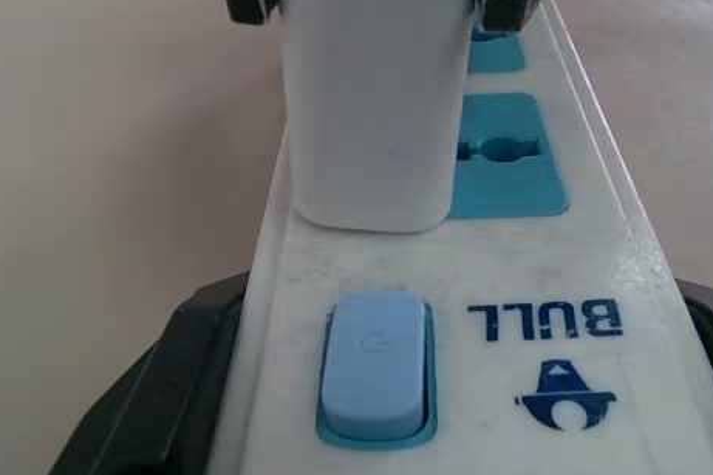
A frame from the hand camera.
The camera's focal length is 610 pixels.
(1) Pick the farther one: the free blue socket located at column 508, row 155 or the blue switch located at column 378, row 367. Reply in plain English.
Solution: As for the free blue socket located at column 508, row 155 and the blue switch located at column 378, row 367, the farther away is the free blue socket.
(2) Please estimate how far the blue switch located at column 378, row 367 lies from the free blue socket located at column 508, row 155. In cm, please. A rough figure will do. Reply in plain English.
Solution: The Euclidean distance from the blue switch located at column 378, row 367 to the free blue socket located at column 508, row 155 measures 5 centimetres.
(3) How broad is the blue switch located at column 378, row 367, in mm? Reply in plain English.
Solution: The breadth of the blue switch located at column 378, row 367 is about 11 millimetres.
